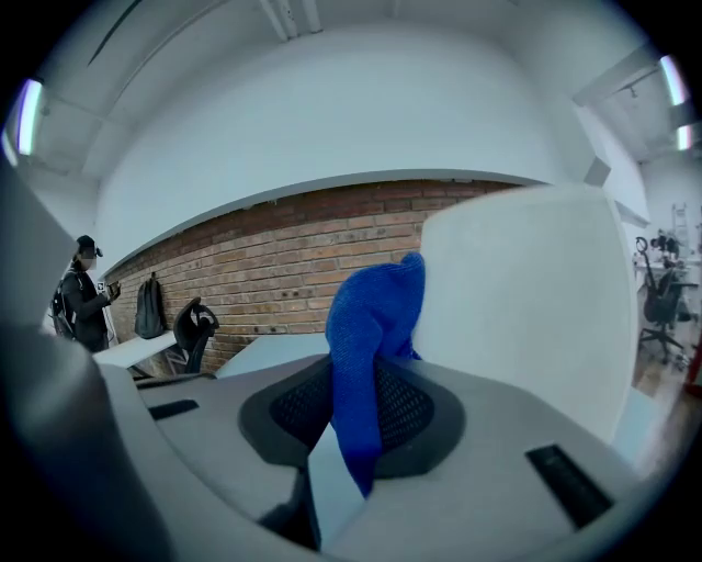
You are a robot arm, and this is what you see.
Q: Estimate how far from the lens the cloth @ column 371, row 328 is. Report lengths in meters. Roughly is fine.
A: 0.10
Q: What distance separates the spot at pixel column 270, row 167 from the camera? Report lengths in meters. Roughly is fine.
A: 0.61
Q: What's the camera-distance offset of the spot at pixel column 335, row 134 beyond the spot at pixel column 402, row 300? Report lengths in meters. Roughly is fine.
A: 0.48
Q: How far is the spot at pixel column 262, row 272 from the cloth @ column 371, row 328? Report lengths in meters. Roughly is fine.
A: 0.86
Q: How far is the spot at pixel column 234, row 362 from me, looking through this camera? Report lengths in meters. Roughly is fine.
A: 0.55
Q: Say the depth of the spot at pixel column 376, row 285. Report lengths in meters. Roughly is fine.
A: 0.11
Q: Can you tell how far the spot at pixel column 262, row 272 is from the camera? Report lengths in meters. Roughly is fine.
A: 0.80
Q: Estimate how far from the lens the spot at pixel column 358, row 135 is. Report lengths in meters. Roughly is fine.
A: 0.58
